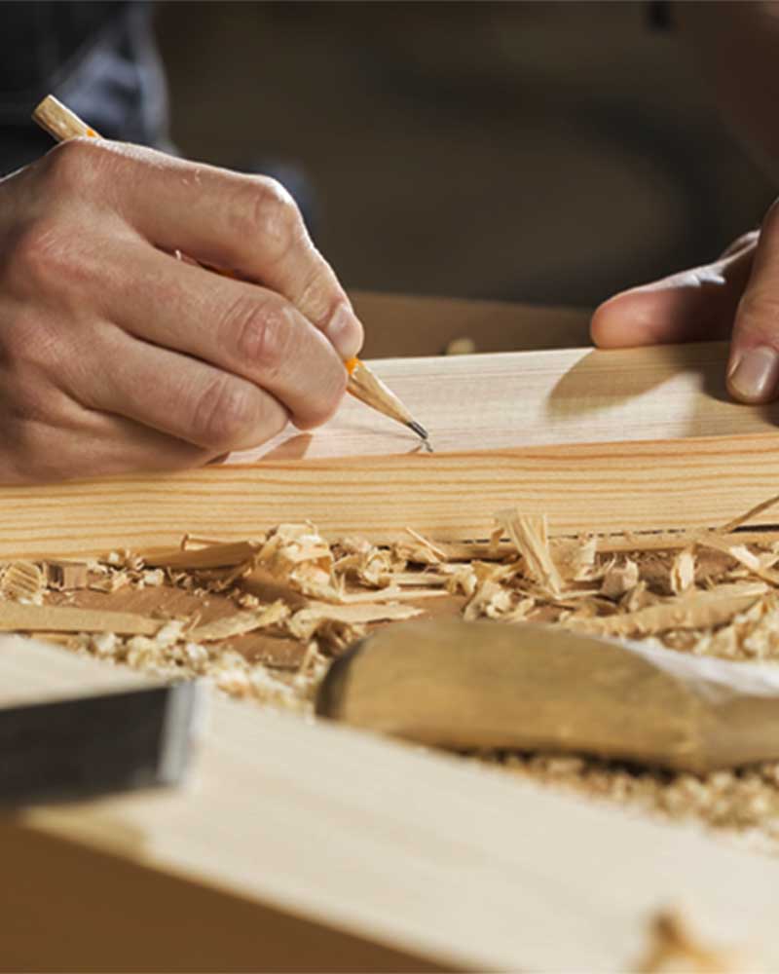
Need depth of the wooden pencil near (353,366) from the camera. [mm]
513 millimeters
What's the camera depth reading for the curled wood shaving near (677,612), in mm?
466 millimeters
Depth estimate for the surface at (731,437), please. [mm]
496 millimeters
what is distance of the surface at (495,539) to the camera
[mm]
499 millimeters
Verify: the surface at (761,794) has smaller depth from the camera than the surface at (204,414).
Yes
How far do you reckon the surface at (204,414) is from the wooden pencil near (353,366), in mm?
44 millimeters
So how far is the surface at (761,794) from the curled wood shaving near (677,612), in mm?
74 millimeters
